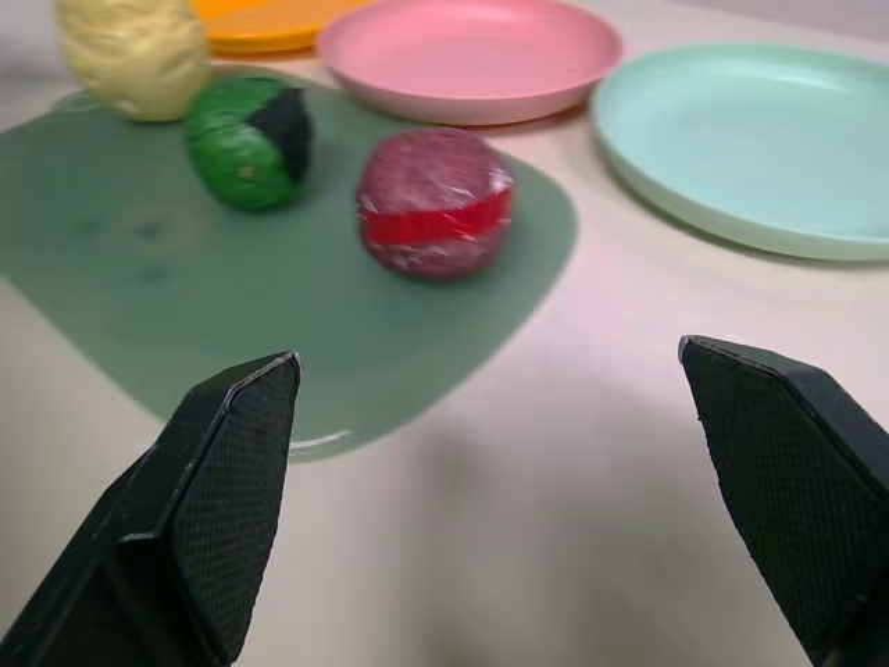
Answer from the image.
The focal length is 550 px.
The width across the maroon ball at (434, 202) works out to 6 centimeters.
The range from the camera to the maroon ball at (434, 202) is 19 centimeters.
